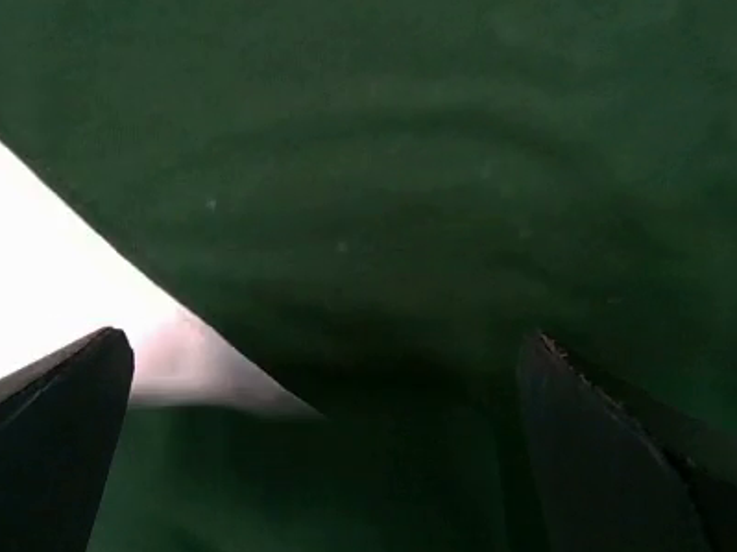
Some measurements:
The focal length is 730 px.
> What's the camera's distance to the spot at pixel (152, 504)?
About 0.191 meters from the camera.
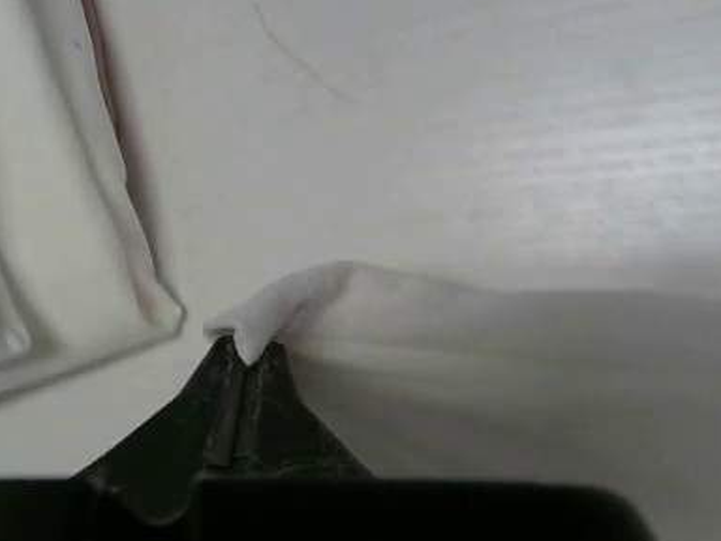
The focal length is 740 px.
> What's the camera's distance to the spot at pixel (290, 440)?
About 0.091 meters from the camera.
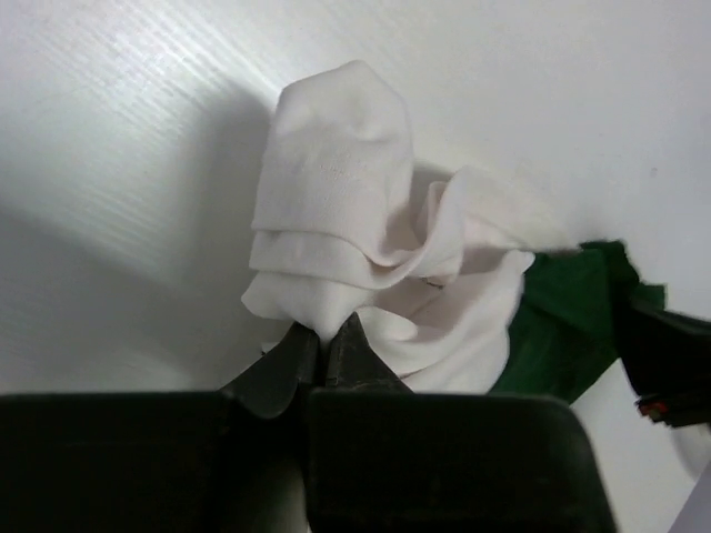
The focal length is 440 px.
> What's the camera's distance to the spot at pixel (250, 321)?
About 0.222 meters from the camera.
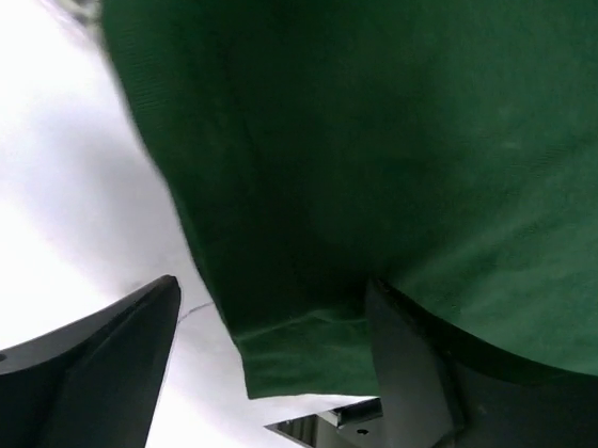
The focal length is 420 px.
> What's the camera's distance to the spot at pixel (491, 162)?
About 0.112 meters from the camera.
